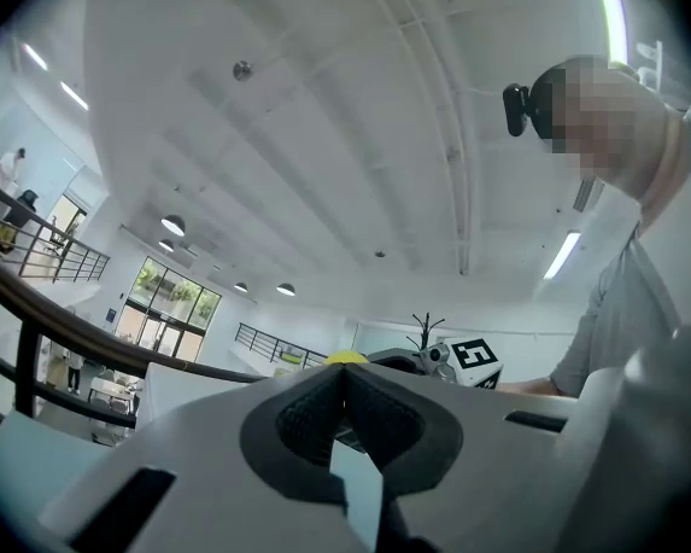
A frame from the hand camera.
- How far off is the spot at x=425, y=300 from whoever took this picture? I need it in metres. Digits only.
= 4.112
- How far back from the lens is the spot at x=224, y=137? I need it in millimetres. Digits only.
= 2295
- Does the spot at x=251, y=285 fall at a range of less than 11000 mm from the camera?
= Yes
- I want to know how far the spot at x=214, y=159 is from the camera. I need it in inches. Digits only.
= 105.8
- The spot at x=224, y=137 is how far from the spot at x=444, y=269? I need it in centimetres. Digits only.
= 535.3
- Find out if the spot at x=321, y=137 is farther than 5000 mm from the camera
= No
